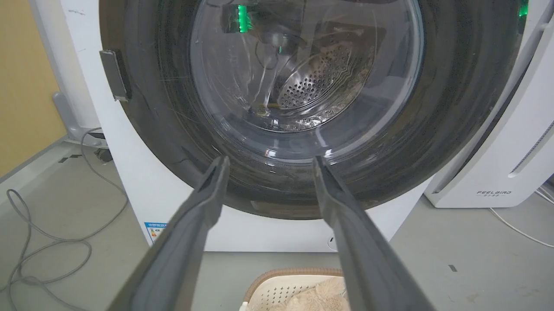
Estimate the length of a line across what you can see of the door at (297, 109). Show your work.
Real size ≈ 48.8 cm
Endpoints: (123, 109), (491, 109)
Size in the image = 491 − 123 = 368 px
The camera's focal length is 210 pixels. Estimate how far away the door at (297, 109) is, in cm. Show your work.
Distance = focal length × real size / size in the image = 210 × 48.8 / 368 = 27.8 cm
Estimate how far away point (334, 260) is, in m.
0.553
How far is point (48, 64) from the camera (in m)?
0.716
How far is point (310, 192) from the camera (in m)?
0.368
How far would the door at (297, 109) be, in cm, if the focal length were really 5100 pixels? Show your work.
Distance = focal length × real size / size in the image = 5100 × 48.8 / 368 = 676.3 cm
